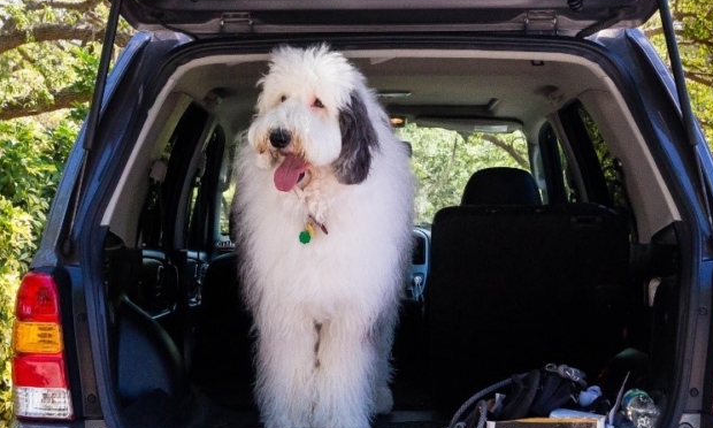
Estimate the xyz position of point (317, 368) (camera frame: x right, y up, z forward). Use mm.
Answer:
(-149, -601, 3546)

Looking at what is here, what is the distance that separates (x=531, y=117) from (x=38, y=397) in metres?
3.42

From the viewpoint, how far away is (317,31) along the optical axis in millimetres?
3346

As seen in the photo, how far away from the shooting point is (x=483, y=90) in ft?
16.1

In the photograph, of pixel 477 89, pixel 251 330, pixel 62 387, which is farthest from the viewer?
pixel 477 89

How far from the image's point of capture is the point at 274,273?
339 cm

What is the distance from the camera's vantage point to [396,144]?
3.72 metres

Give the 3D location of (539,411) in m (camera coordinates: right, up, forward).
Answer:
(0.64, -0.69, 3.17)

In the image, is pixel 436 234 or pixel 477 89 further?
pixel 477 89

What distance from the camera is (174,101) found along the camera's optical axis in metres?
4.04

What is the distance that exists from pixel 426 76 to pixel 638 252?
140cm

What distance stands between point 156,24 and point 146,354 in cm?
120

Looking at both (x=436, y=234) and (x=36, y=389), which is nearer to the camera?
(x=36, y=389)

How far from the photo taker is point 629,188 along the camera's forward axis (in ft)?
13.3

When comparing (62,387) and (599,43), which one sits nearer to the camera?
(62,387)

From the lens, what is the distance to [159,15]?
10.8 feet

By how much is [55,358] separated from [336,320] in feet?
3.58

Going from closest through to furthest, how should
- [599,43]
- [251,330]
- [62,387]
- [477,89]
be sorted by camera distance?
[62,387] < [599,43] < [251,330] < [477,89]

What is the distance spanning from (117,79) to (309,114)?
0.67m

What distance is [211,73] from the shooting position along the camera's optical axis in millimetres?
4344

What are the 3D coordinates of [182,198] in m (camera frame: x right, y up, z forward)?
(-0.89, 0.08, 4.68)

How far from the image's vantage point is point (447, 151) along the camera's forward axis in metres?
5.23

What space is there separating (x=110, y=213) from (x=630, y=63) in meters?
1.86
